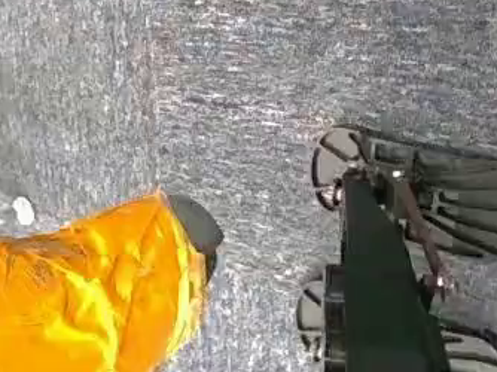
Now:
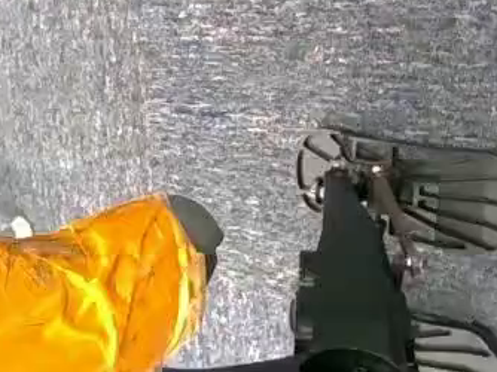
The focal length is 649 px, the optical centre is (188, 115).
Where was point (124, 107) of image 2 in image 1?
[134, 93]
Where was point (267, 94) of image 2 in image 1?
[283, 88]
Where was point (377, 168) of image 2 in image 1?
[397, 173]
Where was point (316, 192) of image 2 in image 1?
[332, 193]
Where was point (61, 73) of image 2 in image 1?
[69, 54]
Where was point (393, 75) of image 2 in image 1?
[417, 76]
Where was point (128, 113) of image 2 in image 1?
[138, 99]
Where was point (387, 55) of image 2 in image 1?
[412, 56]
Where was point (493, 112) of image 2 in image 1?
out of view
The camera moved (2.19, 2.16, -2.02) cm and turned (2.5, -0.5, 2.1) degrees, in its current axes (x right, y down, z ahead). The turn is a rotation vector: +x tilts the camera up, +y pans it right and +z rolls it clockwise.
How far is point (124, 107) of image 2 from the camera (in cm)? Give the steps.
Match in image 1: (134, 93)
Lens distortion: small
Corrected for the turn = (134, 93) rotated by (-2.5, 0.5, -2.1) degrees = (139, 123)
Disparity in y = 123 - 107 = 16 px
Pixels from centre = 123 - 115 = 8 px
Depth = (focal length · move down - pixels from centre · move ahead) / disparity = (649 · 2.16 - 8 · (-2.02)) / 16 = (1401.84 - (-16.16)) / 16 = 1418 / 16 = 88.6 cm
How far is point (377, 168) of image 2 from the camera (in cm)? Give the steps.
Match in image 1: (397, 173)
Lens distortion: small
Corrected for the turn = (397, 173) rotated by (-2.5, 0.5, -2.1) degrees = (407, 194)
Disparity in x = 407 - 377 = 30 px
Pixels from centre = 407 - 188 = 219 px
Depth = (focal length · move right - pixels from centre · move ahead) / disparity = (649 · 2.19 - 219 · (-2.02)) / 30 = (1421.31 - (-442.38)) / 30 = 1863.69 / 30 = 62.1 cm
